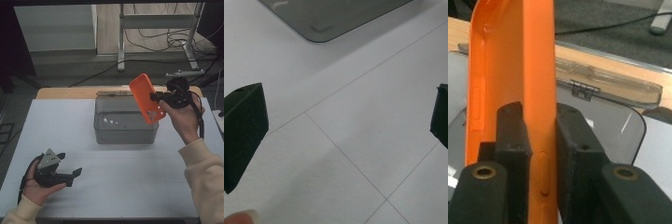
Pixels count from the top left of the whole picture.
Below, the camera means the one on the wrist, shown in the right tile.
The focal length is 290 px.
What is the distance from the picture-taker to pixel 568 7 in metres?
1.63

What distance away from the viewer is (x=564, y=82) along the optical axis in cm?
28.9

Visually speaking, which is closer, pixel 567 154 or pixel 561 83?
pixel 567 154

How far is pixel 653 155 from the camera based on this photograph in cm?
34.7

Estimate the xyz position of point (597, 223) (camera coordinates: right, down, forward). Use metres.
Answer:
(0.009, 0.028, 0.076)

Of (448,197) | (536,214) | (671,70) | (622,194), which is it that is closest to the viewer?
(622,194)

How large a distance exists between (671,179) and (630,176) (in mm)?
282

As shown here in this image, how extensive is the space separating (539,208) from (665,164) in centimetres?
28.3

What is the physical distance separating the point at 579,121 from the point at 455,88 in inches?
11.99

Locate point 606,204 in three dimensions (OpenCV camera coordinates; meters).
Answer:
(0.010, 0.021, 0.069)

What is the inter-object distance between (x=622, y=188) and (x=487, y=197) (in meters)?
0.03

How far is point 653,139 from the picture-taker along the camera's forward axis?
1.180 feet

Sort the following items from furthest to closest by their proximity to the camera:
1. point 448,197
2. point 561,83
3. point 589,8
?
point 589,8
point 448,197
point 561,83

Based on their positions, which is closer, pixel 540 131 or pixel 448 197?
pixel 540 131

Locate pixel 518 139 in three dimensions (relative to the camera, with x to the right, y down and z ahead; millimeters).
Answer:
(-12, 8, 79)

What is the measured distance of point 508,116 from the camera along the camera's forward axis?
0.306ft

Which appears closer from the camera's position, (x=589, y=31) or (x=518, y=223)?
(x=518, y=223)

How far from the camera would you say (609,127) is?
0.28 metres

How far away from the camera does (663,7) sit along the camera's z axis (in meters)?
1.54

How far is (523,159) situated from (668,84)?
0.40 meters

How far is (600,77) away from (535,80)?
1.131 ft

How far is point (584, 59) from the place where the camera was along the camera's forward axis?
1.552 ft

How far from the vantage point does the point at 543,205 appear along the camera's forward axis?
87mm
